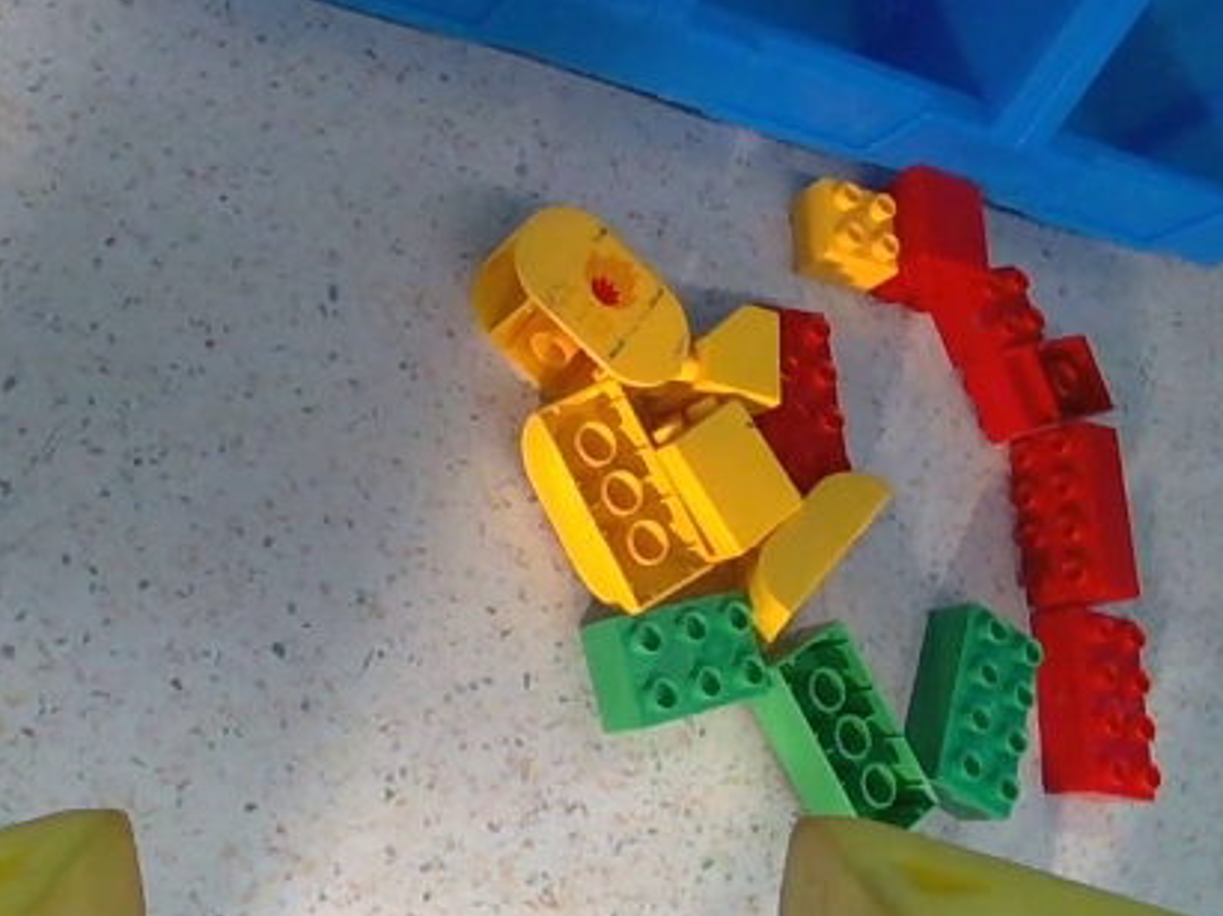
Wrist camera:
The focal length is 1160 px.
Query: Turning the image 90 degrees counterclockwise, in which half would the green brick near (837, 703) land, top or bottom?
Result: Top.
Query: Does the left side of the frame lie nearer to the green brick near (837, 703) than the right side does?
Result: No.
